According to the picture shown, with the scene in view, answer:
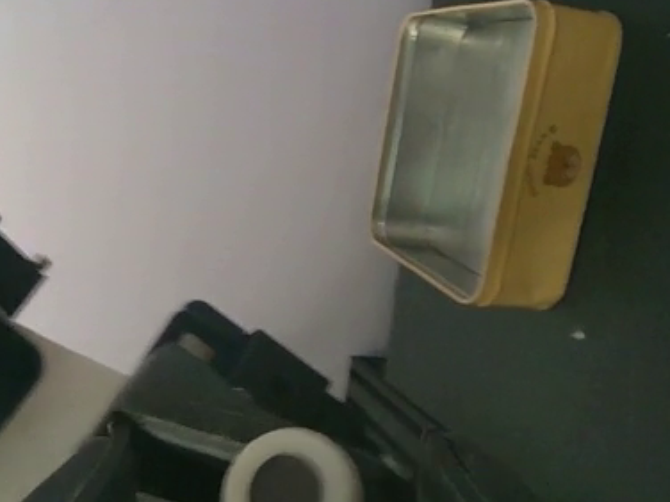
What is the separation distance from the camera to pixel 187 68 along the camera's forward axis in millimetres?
638

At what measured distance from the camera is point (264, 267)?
2.275 ft

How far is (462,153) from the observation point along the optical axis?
0.565 meters

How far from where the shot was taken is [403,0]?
695mm

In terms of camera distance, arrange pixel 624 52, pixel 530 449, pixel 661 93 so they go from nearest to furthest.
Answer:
pixel 661 93, pixel 624 52, pixel 530 449

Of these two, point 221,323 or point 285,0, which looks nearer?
point 221,323

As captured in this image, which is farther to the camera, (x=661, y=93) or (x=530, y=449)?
(x=530, y=449)

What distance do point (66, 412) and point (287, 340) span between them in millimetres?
560

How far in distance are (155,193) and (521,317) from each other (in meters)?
0.350

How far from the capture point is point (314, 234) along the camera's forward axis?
0.704 metres

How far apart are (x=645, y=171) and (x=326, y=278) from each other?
37.9 cm

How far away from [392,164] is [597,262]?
20.9 cm

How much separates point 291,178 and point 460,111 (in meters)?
0.190

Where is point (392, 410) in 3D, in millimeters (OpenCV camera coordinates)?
(50, 142, 637)

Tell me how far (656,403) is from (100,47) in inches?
20.25

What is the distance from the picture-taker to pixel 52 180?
61.3 centimetres

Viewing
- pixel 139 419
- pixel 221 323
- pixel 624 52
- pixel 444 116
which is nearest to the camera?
pixel 139 419

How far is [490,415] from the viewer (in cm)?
50.6

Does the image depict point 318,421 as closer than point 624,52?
Yes

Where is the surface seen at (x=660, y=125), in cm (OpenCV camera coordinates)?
(16.8, -6.6, 37.9)

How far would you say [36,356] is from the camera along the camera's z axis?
15.8cm

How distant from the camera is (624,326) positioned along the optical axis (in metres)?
0.395

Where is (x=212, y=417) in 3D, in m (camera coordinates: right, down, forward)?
(-0.024, 0.032, 0.133)
